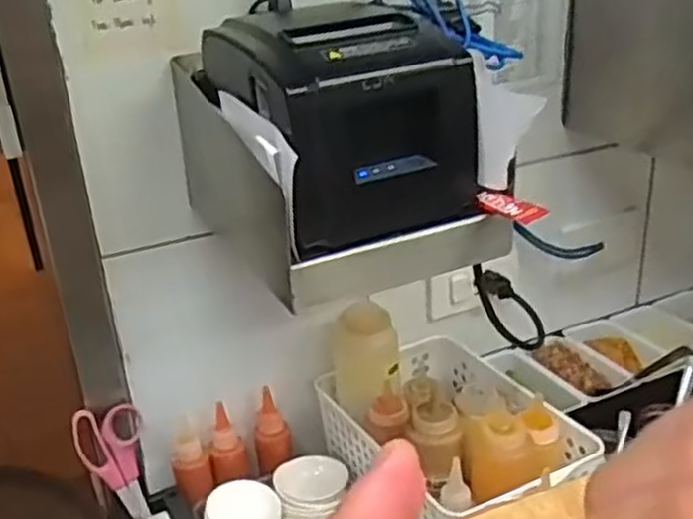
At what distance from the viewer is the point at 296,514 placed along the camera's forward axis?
2.560 ft

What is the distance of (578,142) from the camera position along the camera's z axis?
0.889 metres

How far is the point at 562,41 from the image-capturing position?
855 mm

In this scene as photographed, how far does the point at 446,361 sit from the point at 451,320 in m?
0.049

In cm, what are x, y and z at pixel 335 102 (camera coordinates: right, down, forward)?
(-0.7, -10.0, 50.3)

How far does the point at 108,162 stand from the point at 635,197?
679 millimetres

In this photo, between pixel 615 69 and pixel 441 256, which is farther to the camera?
pixel 615 69

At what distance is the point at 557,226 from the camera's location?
0.938 meters

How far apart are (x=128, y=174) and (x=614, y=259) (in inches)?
24.45

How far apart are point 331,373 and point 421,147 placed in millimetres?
357

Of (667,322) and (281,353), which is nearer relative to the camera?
(281,353)

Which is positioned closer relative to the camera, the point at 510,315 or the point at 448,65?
the point at 448,65

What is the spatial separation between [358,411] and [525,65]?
40.5cm

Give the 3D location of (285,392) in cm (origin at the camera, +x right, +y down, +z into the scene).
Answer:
(-6.7, 14.5, 84.7)

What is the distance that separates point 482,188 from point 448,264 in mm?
63

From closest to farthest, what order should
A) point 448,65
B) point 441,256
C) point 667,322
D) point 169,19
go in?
point 448,65, point 441,256, point 169,19, point 667,322

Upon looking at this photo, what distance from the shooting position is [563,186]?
3.031 feet

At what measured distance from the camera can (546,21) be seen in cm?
83.7

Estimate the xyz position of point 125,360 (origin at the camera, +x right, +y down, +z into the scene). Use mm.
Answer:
(-218, 100, 759)

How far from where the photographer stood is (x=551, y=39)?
84.7cm

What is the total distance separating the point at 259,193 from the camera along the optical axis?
54.9 centimetres

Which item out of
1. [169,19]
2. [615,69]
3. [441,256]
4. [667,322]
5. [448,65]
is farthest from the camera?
[667,322]

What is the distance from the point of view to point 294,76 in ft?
1.651
